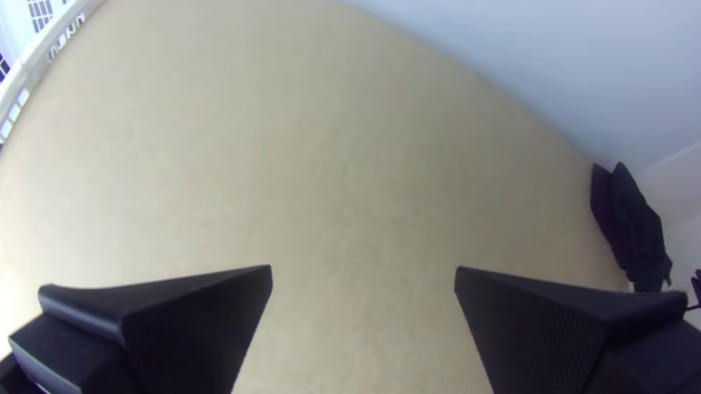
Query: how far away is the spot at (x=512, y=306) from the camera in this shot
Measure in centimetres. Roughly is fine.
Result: 7 cm
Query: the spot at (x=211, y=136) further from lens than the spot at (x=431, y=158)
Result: no
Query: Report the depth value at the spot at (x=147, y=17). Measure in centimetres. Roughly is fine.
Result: 27 cm
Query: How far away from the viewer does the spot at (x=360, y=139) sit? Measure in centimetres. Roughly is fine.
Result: 34 cm
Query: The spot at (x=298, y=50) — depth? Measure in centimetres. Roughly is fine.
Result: 34 cm
